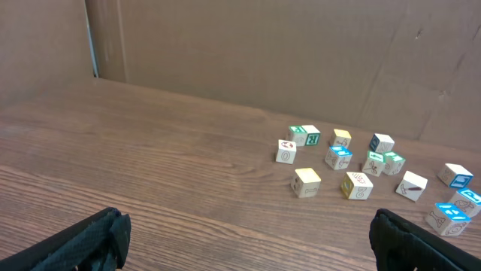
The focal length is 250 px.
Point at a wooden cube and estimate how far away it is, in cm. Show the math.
Position in the image: (306, 181)
Endpoints: (291, 182), (320, 182)
Size in the image = 320 - 291 = 29 px
True size: about 4.2 cm
Depth = focal length * true size / size in the image = 250 * 4.2 / 29 = 36.2 cm
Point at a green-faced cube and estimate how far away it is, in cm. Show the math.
Position in the image: (374, 164)
Endpoints: (371, 174), (378, 154)
Size in the image = sqrt((378 - 371)^2 + (174 - 154)^2) = 21 px
True size: about 3.7 cm
Depth = focal length * true size / size in the image = 250 * 3.7 / 21 = 44.0 cm
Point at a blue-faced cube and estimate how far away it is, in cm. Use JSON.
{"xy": [446, 218], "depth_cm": 32.0}
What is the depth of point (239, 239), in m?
0.286
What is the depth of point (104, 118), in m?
0.490
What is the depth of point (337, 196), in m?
0.370
